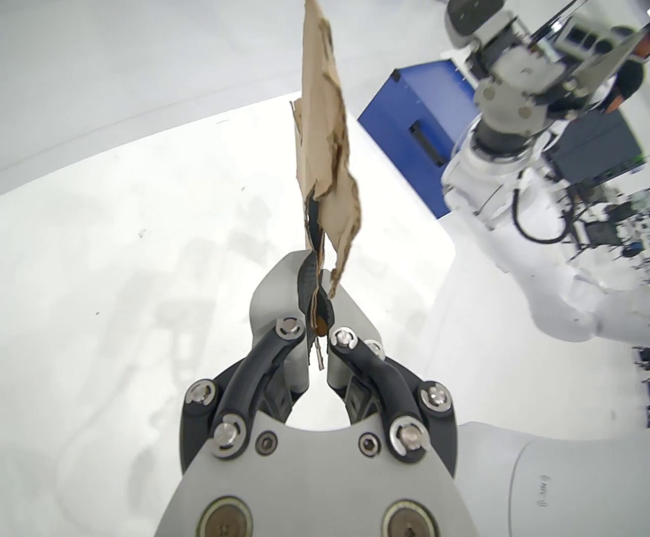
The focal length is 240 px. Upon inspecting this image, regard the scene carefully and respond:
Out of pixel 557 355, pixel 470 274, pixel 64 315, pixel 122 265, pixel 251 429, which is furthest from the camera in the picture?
pixel 557 355

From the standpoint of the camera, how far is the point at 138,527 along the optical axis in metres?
0.23

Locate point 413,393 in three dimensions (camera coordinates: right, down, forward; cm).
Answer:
(3.1, 3.8, 7.7)

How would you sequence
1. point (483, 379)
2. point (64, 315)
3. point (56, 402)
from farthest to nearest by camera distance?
point (483, 379) > point (64, 315) > point (56, 402)

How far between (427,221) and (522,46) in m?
0.52

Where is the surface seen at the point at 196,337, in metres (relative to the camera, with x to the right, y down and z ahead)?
(-0.159, 0.083, 0.318)

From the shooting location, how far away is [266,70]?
1.59 m

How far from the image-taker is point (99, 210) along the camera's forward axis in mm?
307

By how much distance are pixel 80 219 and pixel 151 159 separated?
0.441ft

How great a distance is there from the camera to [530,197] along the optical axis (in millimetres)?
271

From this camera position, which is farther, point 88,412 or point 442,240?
point 442,240

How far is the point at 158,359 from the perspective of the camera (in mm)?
290

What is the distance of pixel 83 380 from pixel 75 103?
1361 mm

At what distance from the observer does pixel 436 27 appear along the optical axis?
374.6 cm

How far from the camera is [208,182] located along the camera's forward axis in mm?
396

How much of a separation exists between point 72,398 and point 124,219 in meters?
0.22

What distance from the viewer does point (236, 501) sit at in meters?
0.05

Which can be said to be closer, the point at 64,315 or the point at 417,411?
the point at 417,411

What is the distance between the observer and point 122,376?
10.56 inches

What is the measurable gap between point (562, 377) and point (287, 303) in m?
3.55

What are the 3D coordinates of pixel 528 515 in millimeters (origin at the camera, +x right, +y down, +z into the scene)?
(255, 289, 251)

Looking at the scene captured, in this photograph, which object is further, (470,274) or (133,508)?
(470,274)

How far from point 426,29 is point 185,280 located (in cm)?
541.1
